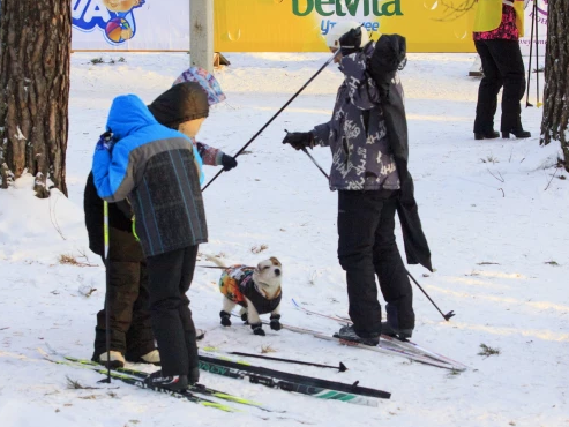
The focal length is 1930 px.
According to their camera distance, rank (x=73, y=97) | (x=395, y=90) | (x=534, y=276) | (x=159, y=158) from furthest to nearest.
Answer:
(x=73, y=97) > (x=534, y=276) > (x=395, y=90) > (x=159, y=158)

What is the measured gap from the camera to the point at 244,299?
11.0m

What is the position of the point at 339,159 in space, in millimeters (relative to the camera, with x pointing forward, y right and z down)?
(10352, 297, -288)

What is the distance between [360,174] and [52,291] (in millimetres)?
3100

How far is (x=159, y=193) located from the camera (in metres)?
8.52

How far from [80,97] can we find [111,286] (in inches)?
687

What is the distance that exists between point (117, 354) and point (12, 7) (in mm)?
5146

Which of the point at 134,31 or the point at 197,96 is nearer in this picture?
the point at 197,96

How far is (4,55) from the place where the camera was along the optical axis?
1426 centimetres

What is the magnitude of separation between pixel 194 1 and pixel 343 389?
716 inches

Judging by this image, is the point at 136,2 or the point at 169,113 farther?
the point at 136,2

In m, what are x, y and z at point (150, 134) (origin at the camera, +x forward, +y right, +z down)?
(8.53, -0.59, -0.35)

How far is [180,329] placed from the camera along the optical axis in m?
8.73

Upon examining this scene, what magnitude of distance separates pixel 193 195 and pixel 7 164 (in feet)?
19.6

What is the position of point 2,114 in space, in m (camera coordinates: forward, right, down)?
(14.32, -2.09, -0.73)

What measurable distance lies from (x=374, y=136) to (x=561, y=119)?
23.6ft

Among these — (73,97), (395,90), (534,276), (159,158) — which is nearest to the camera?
(159,158)

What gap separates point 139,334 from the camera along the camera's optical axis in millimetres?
9843

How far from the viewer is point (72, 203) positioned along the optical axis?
582 inches

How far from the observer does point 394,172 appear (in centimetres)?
1028

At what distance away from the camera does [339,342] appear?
1075 centimetres

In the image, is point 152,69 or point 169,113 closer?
point 169,113

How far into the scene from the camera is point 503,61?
19800mm
